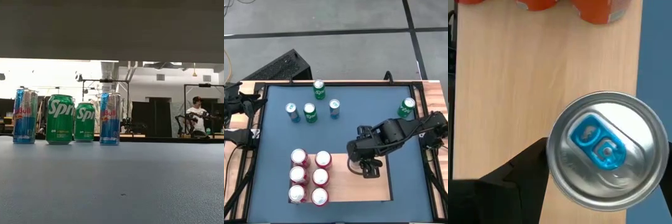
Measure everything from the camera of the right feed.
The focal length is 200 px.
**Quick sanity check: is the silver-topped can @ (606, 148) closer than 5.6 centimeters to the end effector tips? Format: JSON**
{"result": true}

